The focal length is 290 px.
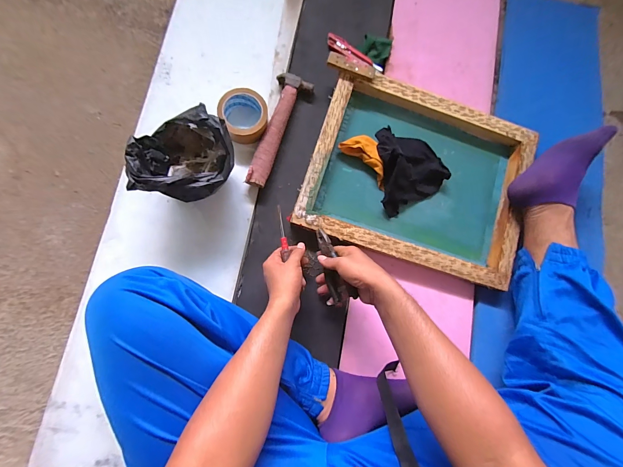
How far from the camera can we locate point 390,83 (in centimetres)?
64.4

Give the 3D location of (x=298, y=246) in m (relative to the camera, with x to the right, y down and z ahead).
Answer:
(-0.026, 0.025, 0.561)

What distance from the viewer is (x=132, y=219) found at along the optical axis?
57.9cm

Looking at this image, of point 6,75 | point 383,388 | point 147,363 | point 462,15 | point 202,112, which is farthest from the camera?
point 462,15

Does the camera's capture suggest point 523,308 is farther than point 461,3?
No

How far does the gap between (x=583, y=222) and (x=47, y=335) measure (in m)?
1.160

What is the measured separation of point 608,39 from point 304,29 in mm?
748

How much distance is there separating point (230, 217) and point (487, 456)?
536 mm

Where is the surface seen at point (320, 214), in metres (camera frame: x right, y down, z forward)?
(0.018, -0.038, 0.592)

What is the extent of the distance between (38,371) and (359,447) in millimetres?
593

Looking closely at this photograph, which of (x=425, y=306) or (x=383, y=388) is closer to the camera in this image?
(x=383, y=388)

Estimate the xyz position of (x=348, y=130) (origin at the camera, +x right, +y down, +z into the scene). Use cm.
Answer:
(8.2, -22.8, 65.0)

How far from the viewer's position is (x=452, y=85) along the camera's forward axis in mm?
698

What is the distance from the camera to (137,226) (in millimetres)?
580

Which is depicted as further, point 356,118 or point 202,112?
point 356,118

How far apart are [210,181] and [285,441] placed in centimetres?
43.5

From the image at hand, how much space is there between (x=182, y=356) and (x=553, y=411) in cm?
55.4

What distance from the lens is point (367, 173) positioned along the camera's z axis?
0.642 m

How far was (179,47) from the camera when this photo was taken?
0.622 m

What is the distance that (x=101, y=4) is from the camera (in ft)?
2.052

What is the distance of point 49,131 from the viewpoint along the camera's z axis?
1.962ft

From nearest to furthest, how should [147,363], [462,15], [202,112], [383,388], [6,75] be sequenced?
1. [147,363]
2. [202,112]
3. [383,388]
4. [6,75]
5. [462,15]

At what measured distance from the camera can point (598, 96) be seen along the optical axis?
70.5 cm
